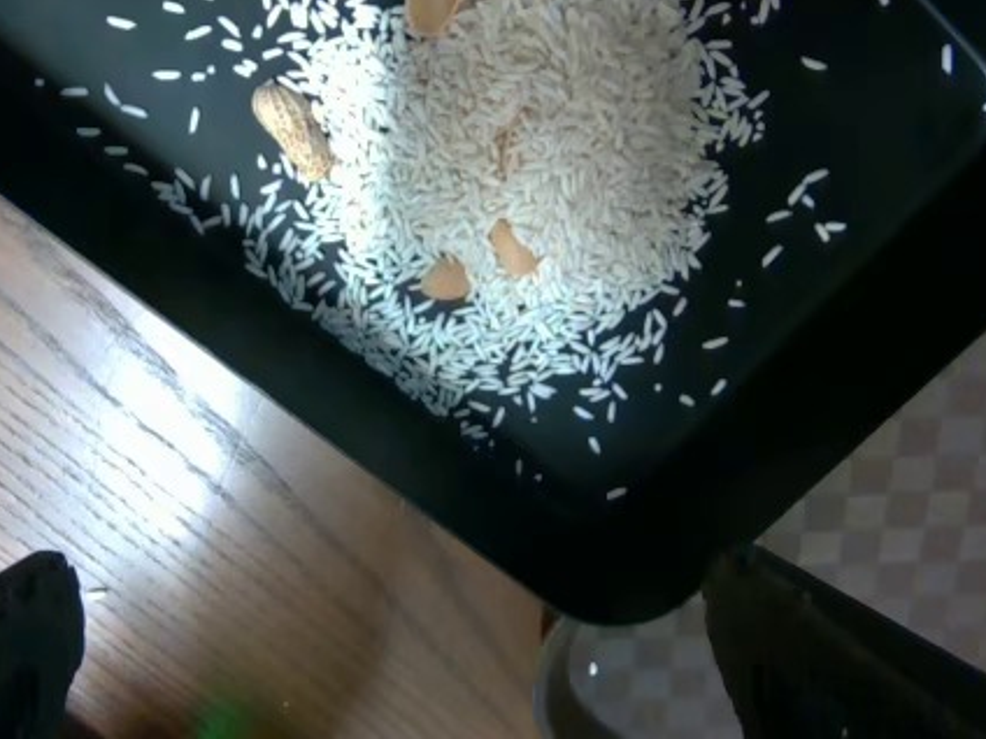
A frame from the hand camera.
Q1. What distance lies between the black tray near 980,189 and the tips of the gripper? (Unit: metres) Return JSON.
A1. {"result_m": 0.197}

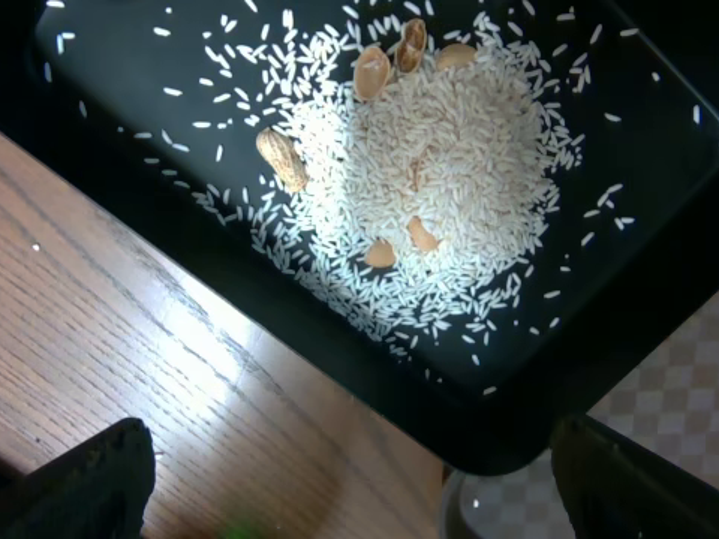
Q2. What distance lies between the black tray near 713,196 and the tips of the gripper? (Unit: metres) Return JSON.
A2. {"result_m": 0.196}

